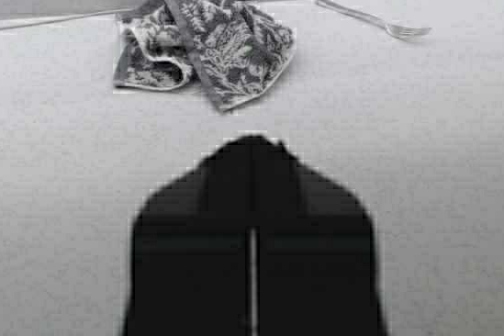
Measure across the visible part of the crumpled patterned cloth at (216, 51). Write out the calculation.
Real size ≈ 21.1 cm
Edge pixels: (119, 29), (284, 67)
Apparent size = √((284 - 119)² + (67 - 29)²) = 169 px
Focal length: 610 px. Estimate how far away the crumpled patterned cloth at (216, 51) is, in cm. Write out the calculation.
Distance from the camera = focal length · real size / apparent size = 610 · 21.1 / 169 = 76.2 cm
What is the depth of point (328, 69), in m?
0.780
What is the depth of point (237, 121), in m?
0.705
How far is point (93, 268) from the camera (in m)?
0.565
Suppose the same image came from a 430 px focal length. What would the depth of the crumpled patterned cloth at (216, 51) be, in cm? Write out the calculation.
Distance from the camera = focal length · real size / apparent size = 430 · 21.1 / 169 = 53.7 cm
